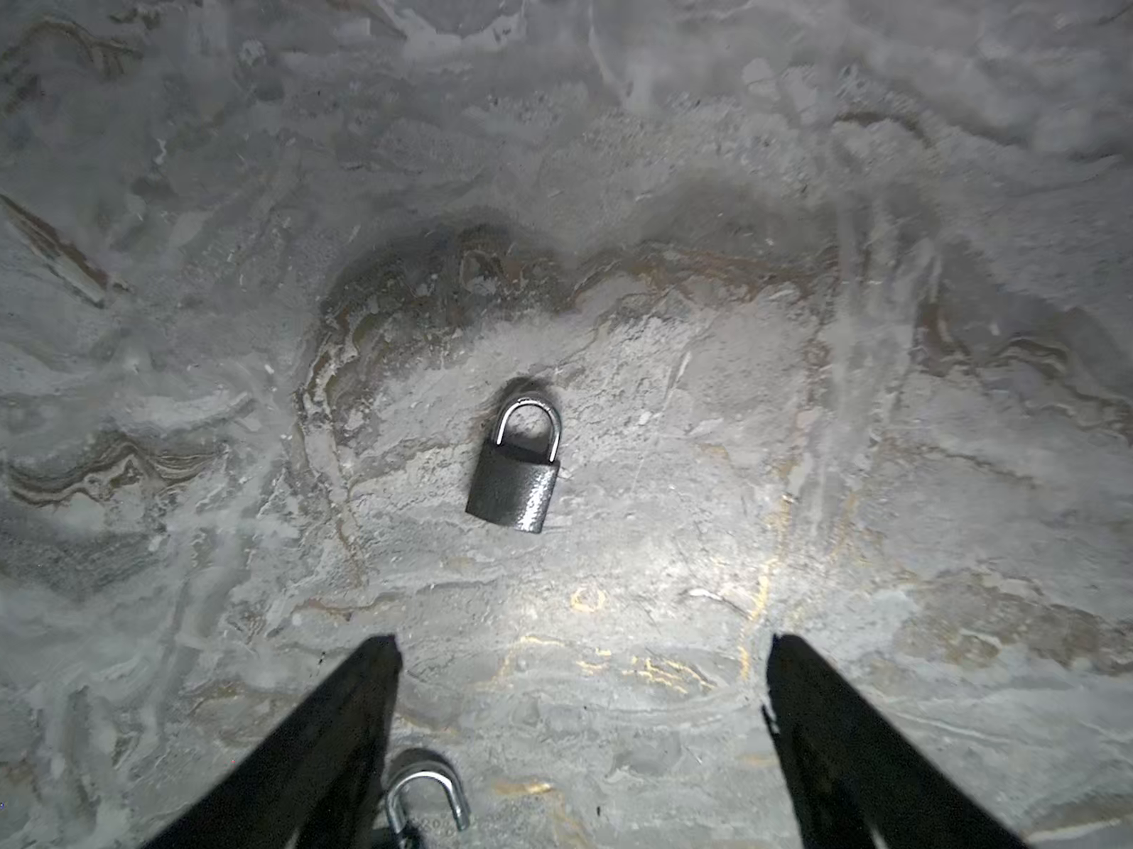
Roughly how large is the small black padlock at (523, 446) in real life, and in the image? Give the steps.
Physical span ≈ 5.2 cm
Endpoints: (499, 525), (540, 394)
Apparent span = √((540 − 499)² + (525 − 394)²) = 137 px
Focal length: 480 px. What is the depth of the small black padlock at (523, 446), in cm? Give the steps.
Depth = focal length × physical span / apparent span = 480 × 5.2 / 137 = 18.2 cm
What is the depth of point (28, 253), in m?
0.179
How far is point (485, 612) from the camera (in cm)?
20.6
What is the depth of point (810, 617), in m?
0.212
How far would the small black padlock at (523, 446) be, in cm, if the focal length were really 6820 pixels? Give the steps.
Depth = focal length × physical span / apparent span = 6820 × 5.2 / 137 = 258.9 cm
